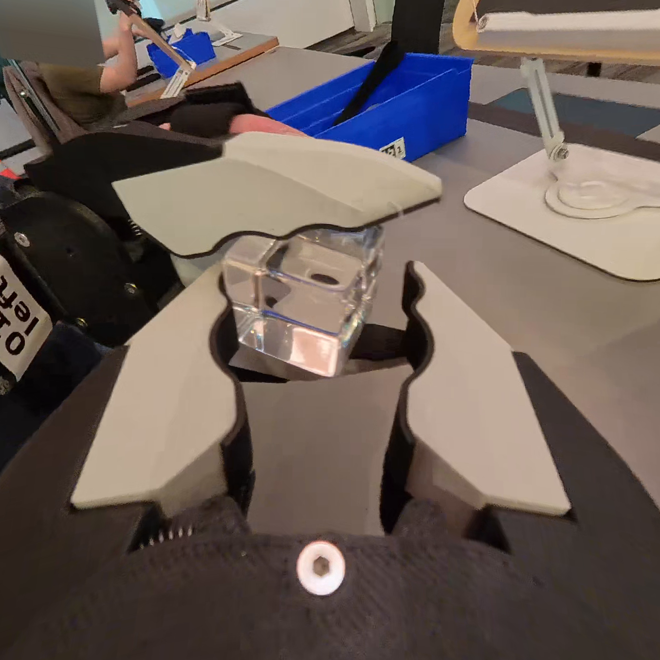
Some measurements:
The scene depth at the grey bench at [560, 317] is 12.8 in.
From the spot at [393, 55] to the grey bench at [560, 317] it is 21.5 in.
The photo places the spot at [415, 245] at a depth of 17.3 in.
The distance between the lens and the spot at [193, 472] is 2.6 in.
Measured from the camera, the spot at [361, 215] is 3.8 in away.
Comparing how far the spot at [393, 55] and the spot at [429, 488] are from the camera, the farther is the spot at [393, 55].
